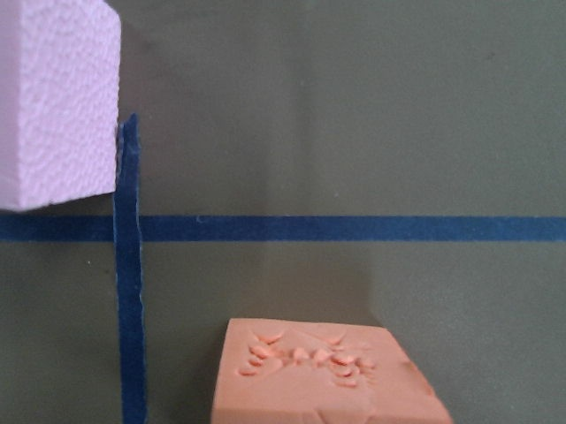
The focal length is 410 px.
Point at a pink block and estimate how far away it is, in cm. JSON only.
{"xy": [297, 373], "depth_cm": 11.9}
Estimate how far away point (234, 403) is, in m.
0.102
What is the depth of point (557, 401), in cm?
17.2
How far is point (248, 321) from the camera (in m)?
0.156
